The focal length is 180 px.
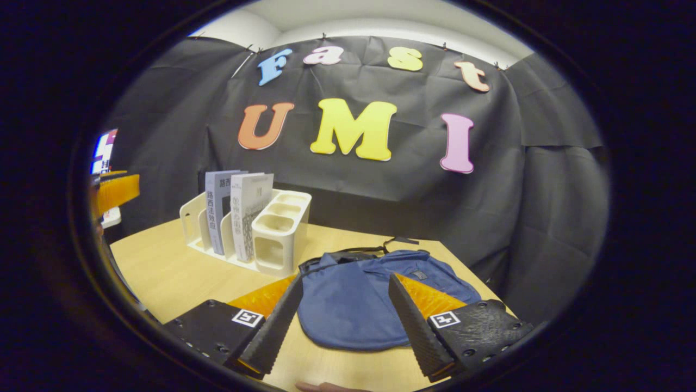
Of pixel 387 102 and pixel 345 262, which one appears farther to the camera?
pixel 387 102

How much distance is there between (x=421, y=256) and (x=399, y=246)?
24.5 cm

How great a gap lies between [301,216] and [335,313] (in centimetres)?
27.5

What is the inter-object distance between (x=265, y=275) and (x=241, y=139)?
2.838ft

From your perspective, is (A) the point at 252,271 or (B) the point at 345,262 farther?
(B) the point at 345,262

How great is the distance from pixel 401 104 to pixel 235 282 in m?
0.974

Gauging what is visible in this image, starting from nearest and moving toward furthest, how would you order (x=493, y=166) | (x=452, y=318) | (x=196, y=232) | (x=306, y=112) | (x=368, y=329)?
(x=452, y=318) < (x=368, y=329) < (x=196, y=232) < (x=493, y=166) < (x=306, y=112)

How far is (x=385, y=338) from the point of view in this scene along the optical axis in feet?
0.692

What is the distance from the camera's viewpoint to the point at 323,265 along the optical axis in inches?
17.13

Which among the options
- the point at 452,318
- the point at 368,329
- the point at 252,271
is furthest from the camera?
the point at 252,271

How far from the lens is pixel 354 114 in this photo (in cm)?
71.1

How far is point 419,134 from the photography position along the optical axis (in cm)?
66.5

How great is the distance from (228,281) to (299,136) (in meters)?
0.750

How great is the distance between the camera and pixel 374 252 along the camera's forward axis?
62.4 centimetres

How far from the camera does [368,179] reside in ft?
2.468

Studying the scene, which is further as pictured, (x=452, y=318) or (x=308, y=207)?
(x=308, y=207)

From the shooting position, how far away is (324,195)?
0.801 metres

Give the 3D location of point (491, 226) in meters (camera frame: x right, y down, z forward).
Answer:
(0.729, 0.077, 0.655)

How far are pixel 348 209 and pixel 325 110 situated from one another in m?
0.556

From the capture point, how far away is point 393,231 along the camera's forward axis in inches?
31.93

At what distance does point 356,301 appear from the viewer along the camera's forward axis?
303 mm

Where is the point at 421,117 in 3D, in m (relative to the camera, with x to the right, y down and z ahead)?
(0.348, -0.486, 0.648)

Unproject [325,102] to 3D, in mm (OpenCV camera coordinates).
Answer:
(-87, -611, 719)
